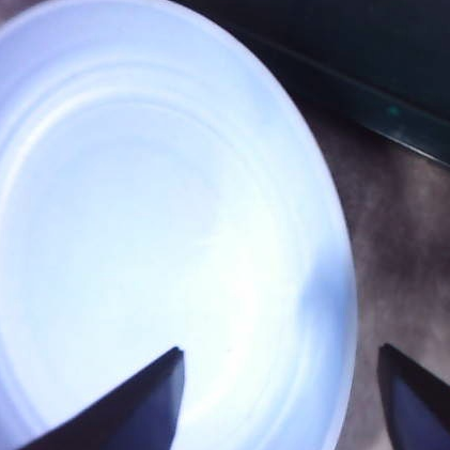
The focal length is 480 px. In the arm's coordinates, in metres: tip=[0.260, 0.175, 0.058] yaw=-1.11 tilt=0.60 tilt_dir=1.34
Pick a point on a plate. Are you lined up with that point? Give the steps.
Plate: pixel (132, 236)
Going straight down, the gripper lands at: (319, 344)
Gap right in the image ~ -0.076 m
Gap up in the image ~ 0.032 m
Image right, in the arm's axes = (cos(yaw), sin(yaw)) = (cos(-1.11), sin(-1.11)) = (0.445, -0.896)
Image up, in the arm's axes = (-sin(yaw), cos(yaw)) = (0.896, 0.445)
Move = gap right * image right + gap up * image up = -0.076 * (0.445, -0.896) + 0.032 * (0.896, 0.445) = (-0.005, 0.082) m
New position = tip + move = (0.260, 0.175) + (-0.005, 0.082) = (0.255, 0.257) m
Length of the move = sqrt((-0.005)**2 + 0.082**2) = 0.082 m
Lined up (within 0.02 m)? 0.082 >= 0.02, so no
